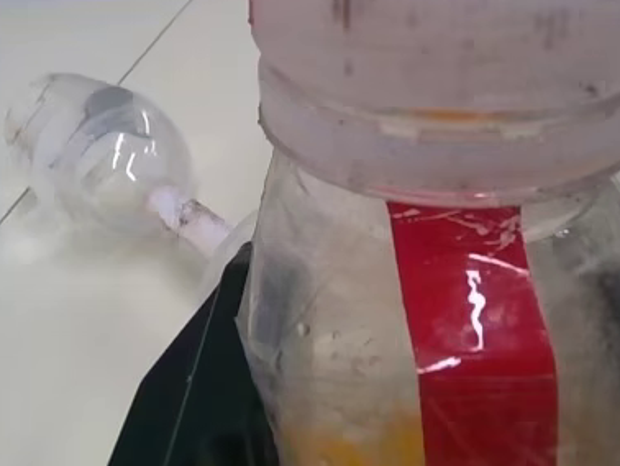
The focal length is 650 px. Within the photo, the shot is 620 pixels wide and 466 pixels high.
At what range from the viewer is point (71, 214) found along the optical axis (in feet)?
0.956

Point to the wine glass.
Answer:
(115,158)

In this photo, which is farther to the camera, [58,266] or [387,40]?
[58,266]

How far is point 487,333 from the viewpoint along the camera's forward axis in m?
0.055

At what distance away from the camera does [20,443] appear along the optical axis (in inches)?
9.42

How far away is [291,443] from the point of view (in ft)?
0.208

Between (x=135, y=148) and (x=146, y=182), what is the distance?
1.6 centimetres

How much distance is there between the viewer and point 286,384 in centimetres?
6.2

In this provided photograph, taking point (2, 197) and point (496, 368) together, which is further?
point (2, 197)

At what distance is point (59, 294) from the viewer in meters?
0.297

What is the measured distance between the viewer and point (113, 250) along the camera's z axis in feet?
1.037

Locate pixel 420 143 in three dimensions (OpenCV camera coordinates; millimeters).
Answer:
(10, -8, 55)

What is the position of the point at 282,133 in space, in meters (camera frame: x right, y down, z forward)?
(-0.002, -0.010, 0.062)

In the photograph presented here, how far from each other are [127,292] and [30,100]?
0.320ft

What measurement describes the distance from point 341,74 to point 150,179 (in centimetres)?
22.9

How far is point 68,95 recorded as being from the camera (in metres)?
0.290

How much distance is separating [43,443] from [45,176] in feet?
0.365

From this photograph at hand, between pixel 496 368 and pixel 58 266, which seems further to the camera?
pixel 58 266
